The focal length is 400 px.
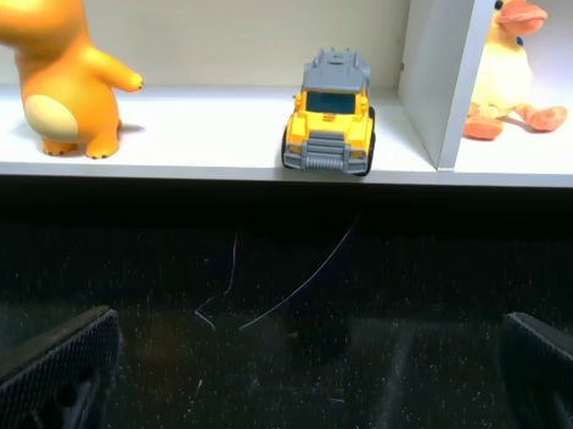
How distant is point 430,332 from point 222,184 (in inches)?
10.84

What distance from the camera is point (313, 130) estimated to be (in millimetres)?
254

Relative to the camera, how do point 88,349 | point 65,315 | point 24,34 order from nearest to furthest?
point 88,349 → point 24,34 → point 65,315

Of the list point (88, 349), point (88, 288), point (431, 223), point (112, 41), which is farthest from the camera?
point (112, 41)

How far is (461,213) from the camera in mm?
410

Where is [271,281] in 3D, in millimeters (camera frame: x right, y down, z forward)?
(-12, 56, 329)

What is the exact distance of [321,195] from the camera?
1.440 feet

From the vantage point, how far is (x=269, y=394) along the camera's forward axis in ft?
0.799

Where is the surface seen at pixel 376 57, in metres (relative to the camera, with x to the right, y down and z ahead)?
(0.098, -0.171, 0.430)

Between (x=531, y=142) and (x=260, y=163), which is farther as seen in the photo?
(x=531, y=142)

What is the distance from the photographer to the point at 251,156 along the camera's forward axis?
0.310 meters

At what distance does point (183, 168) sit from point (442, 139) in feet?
0.635

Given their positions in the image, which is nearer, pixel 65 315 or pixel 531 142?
pixel 65 315

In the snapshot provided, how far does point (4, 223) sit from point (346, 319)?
35.5 centimetres

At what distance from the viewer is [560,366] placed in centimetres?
7.5

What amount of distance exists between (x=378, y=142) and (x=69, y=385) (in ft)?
0.974

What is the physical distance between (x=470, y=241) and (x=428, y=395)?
0.179 metres

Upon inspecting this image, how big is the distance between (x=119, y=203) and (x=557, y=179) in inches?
15.96

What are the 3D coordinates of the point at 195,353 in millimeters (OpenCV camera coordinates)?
(-62, 95, 269)

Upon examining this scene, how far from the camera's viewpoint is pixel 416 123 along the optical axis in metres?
0.350

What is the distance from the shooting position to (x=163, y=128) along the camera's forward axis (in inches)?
14.10

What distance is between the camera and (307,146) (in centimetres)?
25.6

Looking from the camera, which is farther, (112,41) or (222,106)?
(112,41)
